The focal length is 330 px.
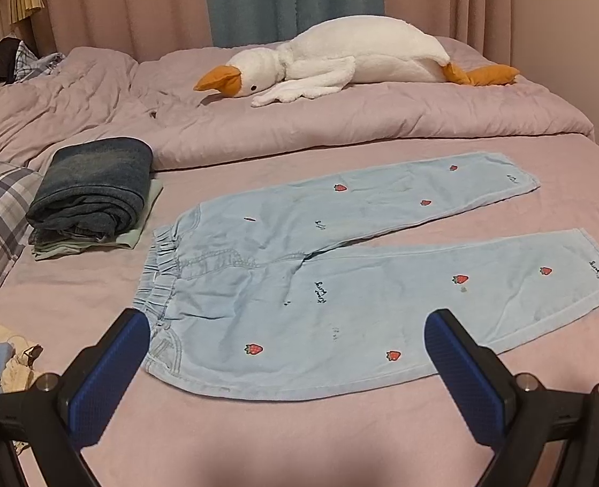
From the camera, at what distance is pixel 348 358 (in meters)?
0.332

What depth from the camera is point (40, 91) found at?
0.677 m

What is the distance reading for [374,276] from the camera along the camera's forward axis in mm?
411

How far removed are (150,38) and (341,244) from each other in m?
1.307

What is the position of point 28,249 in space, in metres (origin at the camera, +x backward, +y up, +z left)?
(-0.491, -0.026, 0.542)

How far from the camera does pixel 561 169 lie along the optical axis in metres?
0.543

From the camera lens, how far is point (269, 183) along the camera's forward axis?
58.9 cm

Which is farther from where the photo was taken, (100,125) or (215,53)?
(215,53)

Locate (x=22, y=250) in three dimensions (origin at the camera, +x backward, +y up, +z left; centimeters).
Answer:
(-49.0, -2.8, 56.0)

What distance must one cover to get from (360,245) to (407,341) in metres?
0.163

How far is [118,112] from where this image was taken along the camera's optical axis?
73.8 cm

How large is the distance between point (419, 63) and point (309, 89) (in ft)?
1.045

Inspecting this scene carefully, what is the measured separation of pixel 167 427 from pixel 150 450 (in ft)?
0.110

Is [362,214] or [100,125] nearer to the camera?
[362,214]

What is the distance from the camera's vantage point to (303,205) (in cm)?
53.1

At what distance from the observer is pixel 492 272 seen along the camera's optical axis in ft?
1.275

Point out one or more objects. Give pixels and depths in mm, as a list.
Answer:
- pink bed (290, 430): 278 mm

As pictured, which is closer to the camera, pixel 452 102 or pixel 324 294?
pixel 324 294
